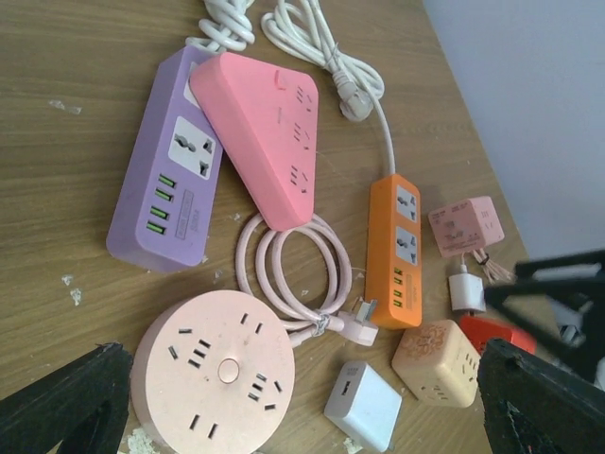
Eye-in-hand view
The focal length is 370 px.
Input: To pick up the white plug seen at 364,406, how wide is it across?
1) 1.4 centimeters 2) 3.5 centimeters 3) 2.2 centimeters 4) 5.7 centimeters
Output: 4) 5.7 centimeters
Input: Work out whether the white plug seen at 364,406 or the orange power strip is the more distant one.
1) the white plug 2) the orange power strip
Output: 2) the orange power strip
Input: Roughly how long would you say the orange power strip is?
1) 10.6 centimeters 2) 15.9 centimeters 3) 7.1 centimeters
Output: 2) 15.9 centimeters
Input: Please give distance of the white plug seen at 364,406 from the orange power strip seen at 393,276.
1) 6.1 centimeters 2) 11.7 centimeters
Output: 2) 11.7 centimeters
